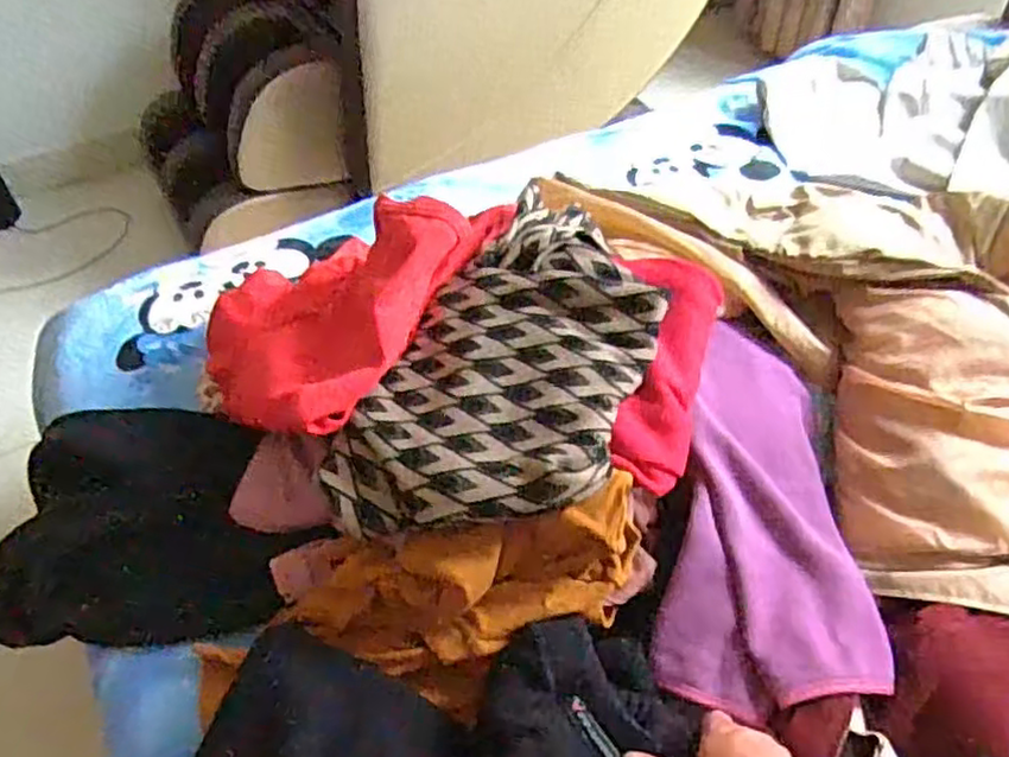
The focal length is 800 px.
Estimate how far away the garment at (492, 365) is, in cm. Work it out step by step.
Opposite edges: (587, 216), (355, 537)
True span ≈ 31.6 cm
Apparent span = √((587 - 355)² + (537 - 216)²) = 396 px
Depth = focal length × true span / apparent span = 800 × 31.6 / 396 = 63.8 cm
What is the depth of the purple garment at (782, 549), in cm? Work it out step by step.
Opposite edges: (715, 325), (816, 699)
True span ≈ 30.9 cm
Apparent span = √((816 - 715)² + (699 - 325)²) = 387 px
Depth = focal length × true span / apparent span = 800 × 30.9 / 387 = 63.9 cm
